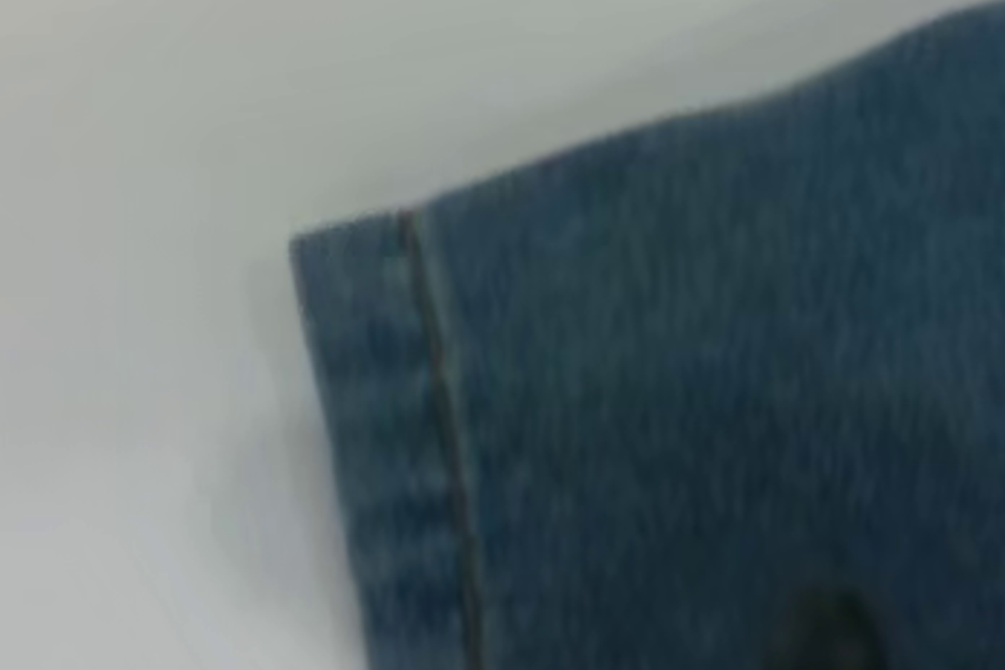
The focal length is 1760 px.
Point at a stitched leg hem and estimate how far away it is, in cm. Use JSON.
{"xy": [437, 561], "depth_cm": 23.0}
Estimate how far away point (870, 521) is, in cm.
22.6
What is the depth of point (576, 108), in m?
0.249
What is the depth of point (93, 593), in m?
0.231
